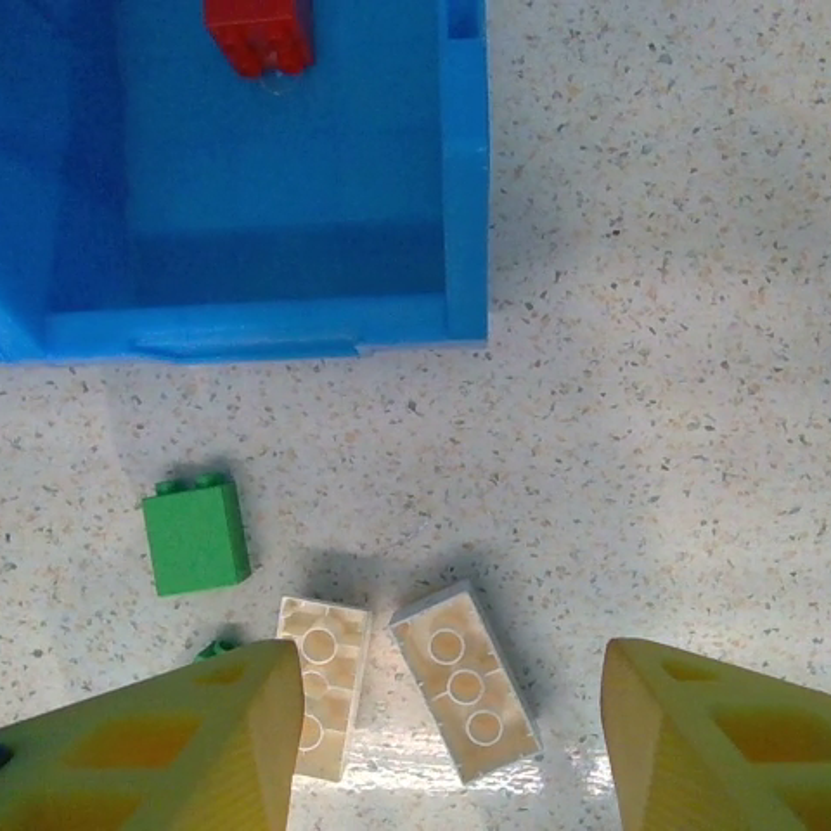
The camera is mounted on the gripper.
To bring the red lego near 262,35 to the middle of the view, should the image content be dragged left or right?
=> right
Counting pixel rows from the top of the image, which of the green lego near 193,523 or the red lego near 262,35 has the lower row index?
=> the red lego
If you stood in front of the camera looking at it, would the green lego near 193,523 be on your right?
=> yes
